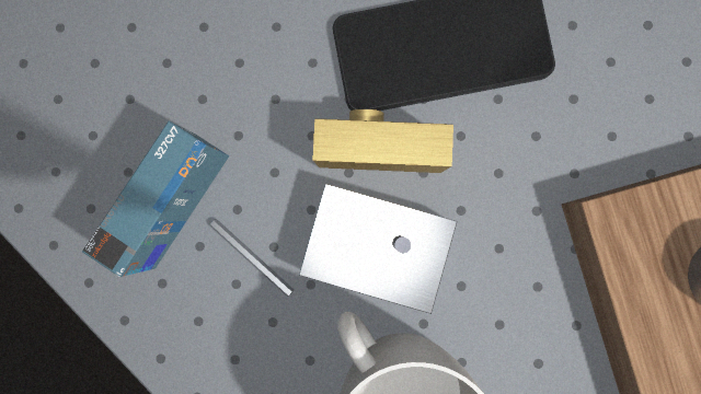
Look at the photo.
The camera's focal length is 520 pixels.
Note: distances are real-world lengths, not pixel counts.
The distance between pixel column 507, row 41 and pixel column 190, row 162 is 0.223 m.
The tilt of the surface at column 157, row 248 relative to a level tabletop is 90°.
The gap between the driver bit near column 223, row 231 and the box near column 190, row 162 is 0.016 m.
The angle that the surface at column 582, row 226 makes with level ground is 90°.
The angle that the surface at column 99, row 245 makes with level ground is 0°.
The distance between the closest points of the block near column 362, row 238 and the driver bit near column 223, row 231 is 0.013 m.
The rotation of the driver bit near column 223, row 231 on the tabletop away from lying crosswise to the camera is 42°.
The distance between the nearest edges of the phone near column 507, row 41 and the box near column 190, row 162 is 0.089 m.
